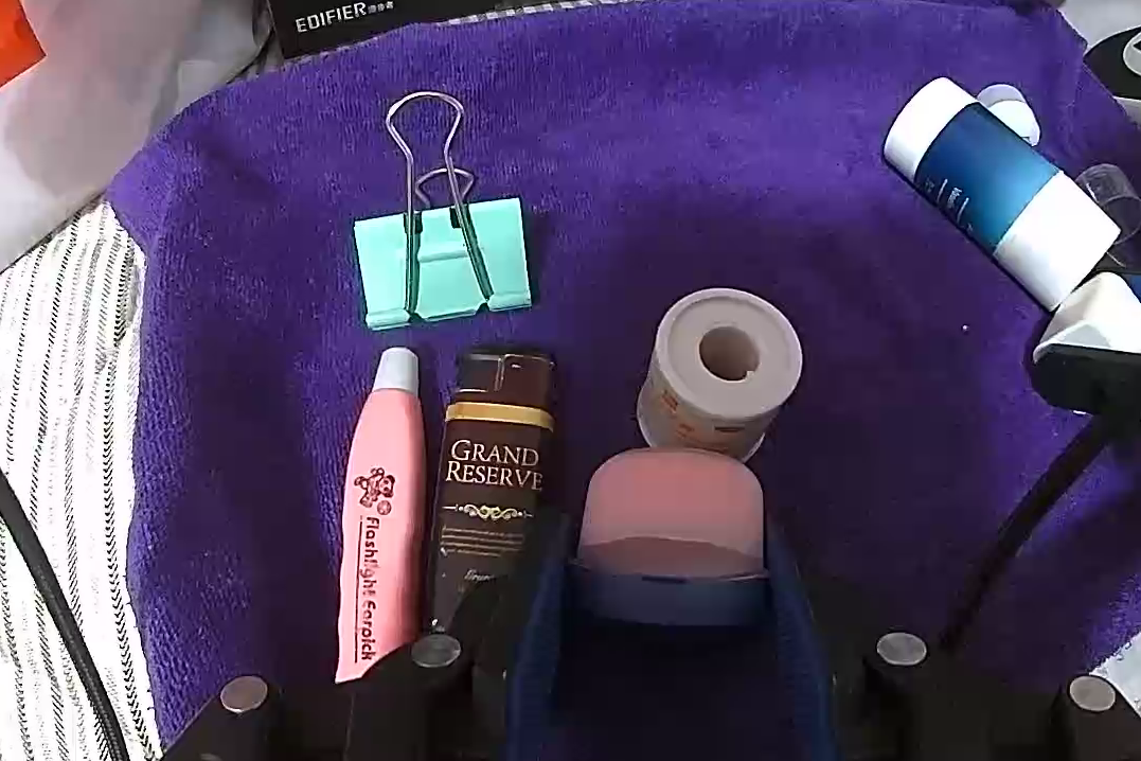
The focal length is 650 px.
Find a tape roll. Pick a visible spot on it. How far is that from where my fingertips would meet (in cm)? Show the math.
Where the fingertips would meet: at (664, 531), depth ≈ 13.1 cm
Tape roll: at (726, 354), depth ≈ 12.9 cm
Ahead = object depth - fingertip depth = 12.9 - 13.1 = -0.2 cm
Right of the fingertips ≈ 1.2 cm
Down from the fingertips ≈ -3.6 cm
Distance = √(ahead² + right² + down²) = √((-0.2)² + 1.2² + (-3.6)²) = 3.8 cm
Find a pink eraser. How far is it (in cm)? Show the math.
Position in the image: (666, 512)
Edge pixels: (583, 509), (763, 515)
Apparent size = √((763 - 583)² + (515 - 509)²) = 180 px
Physical size ≈ 3.2 cm
Distance from the camera = focal length · physical size / apparent size = 650 · 3.2 / 180 = 11.6 cm
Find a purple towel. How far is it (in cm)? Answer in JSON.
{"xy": [684, 143], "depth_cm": 19.2}
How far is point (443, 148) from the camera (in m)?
0.174
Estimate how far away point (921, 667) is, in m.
0.072
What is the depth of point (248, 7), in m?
0.184
